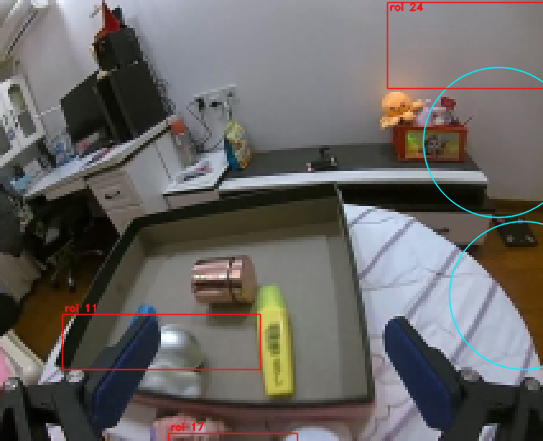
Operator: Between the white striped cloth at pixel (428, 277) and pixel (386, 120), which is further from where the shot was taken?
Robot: pixel (386, 120)
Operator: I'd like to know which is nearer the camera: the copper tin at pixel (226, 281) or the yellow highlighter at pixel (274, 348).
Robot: yellow highlighter
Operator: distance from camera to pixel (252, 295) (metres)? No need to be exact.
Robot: 0.25
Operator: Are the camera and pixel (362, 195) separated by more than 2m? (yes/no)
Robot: no
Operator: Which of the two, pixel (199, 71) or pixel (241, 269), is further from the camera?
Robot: pixel (199, 71)
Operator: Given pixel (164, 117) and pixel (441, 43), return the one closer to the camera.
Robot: pixel (441, 43)
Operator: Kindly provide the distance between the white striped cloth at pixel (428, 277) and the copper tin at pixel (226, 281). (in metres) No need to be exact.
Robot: 0.19
